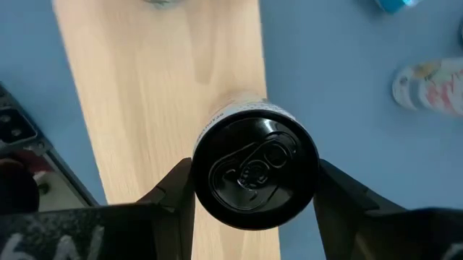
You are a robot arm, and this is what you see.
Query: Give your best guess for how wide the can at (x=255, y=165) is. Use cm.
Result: Close to 5.3 cm.
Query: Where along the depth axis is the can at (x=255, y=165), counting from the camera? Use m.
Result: Around 0.097 m.
